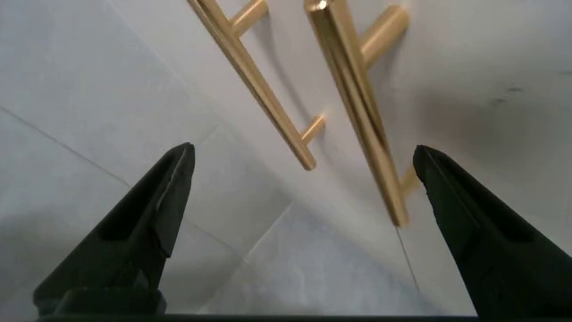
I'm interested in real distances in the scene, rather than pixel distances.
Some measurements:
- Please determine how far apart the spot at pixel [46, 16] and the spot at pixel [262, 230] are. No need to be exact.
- approximately 67 cm
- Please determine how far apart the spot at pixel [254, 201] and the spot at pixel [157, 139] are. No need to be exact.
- approximately 32 cm
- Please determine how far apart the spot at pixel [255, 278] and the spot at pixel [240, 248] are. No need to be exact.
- approximately 9 cm
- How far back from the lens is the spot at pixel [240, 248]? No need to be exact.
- approximately 85 cm
